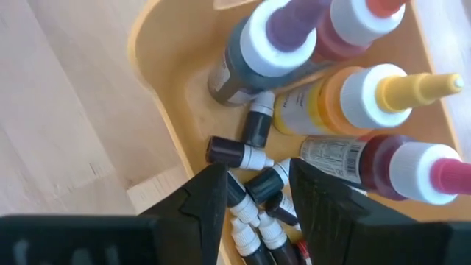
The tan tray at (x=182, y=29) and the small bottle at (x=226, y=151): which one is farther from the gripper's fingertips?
tan tray
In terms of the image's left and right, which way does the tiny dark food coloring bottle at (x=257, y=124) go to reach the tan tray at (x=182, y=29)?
left
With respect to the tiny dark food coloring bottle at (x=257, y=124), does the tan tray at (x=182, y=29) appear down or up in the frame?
up
